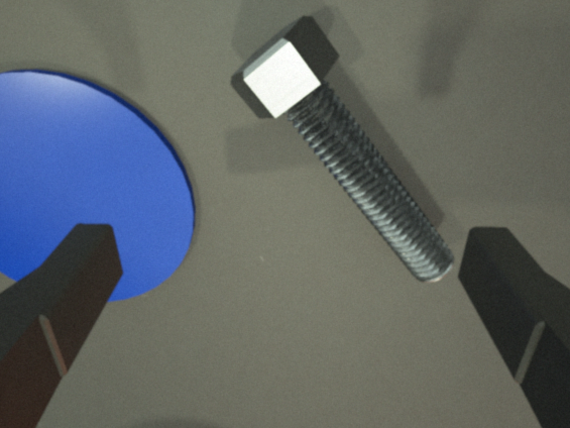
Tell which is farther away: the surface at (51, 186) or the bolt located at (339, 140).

surface at (51, 186)

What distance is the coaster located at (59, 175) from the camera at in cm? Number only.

14

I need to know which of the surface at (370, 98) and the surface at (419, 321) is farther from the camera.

surface at (419, 321)

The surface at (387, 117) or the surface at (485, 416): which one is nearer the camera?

surface at (387, 117)

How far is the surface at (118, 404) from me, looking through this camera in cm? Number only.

22

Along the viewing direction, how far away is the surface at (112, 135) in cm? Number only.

13

